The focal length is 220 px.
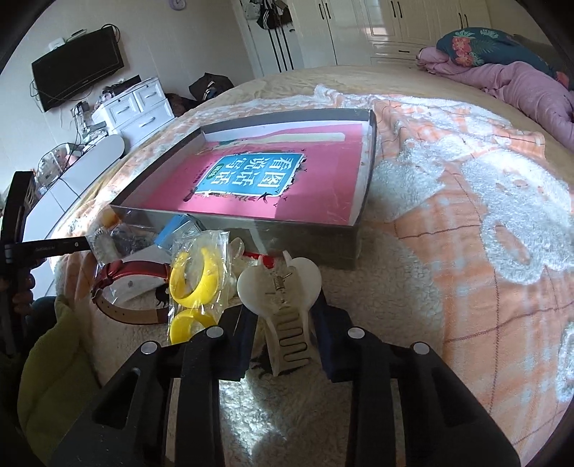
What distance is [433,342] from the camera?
84 mm

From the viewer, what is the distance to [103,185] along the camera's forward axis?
0.45 m

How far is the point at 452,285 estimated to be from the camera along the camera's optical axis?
0.331 feet

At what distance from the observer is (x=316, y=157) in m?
0.24

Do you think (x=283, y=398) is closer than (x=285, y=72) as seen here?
Yes

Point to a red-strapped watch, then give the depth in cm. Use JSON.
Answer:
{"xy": [133, 283], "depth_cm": 15.6}

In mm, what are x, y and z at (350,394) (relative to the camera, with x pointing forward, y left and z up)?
(82, -31, -76)

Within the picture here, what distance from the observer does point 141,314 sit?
0.13 metres

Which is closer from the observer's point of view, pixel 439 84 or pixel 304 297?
pixel 304 297

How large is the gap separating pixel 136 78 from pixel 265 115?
68.40 inches

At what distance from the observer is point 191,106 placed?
152.7 cm

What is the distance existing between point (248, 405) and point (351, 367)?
6.6 cm

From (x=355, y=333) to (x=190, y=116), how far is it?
874 mm

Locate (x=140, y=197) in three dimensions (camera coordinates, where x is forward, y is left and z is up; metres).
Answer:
(0.270, 0.212, 0.057)

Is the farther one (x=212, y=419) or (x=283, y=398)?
(x=283, y=398)

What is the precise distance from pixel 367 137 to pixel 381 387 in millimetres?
286

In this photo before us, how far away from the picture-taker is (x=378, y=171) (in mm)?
201

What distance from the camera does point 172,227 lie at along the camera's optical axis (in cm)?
14.6

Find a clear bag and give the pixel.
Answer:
[195, 283]

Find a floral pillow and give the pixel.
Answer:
(493,49)

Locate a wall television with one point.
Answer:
(79, 68)
